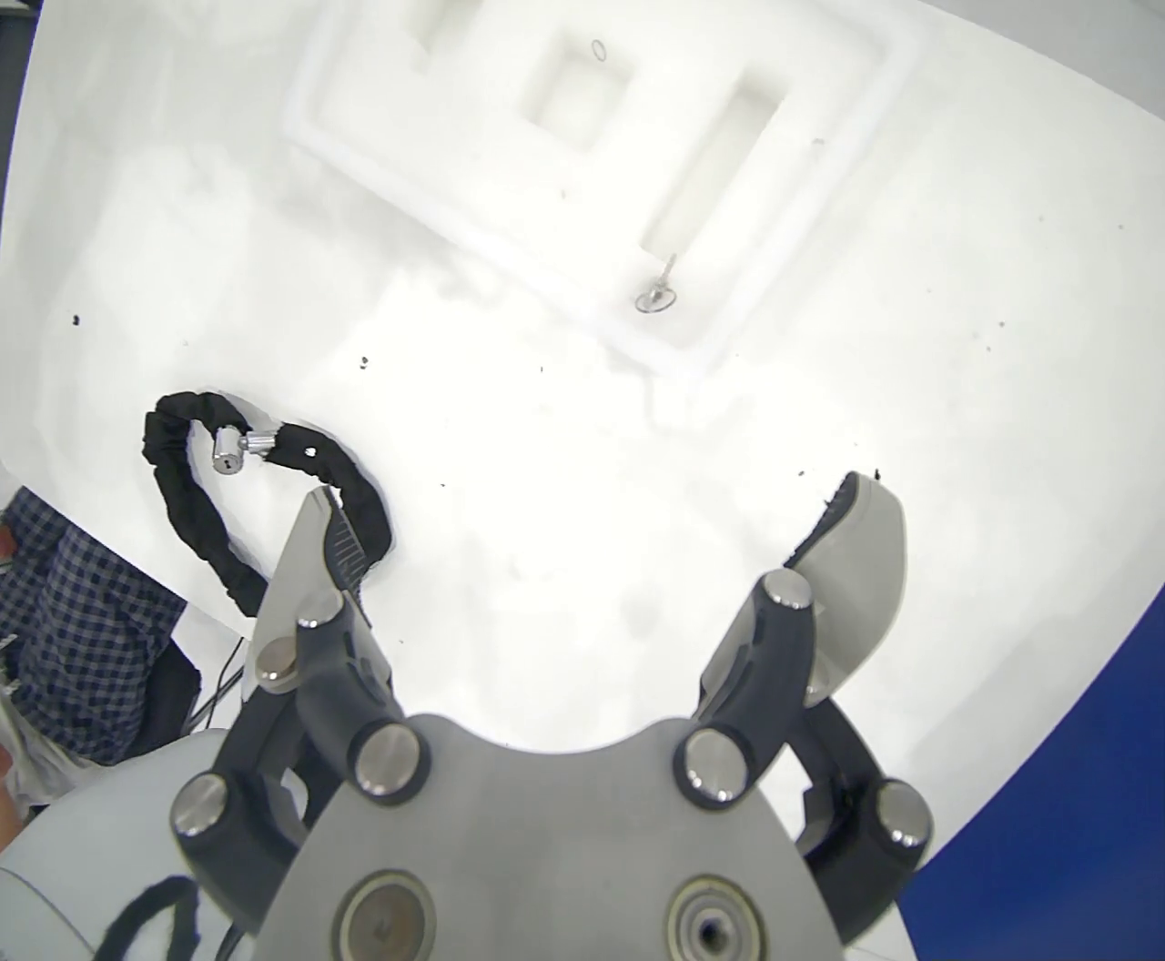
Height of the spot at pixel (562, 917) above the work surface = 25.0 cm
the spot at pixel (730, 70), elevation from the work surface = 3.1 cm
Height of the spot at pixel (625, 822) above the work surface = 24.0 cm
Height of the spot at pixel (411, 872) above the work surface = 25.1 cm
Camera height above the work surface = 28.3 cm
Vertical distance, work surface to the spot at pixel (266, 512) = 0.0 cm
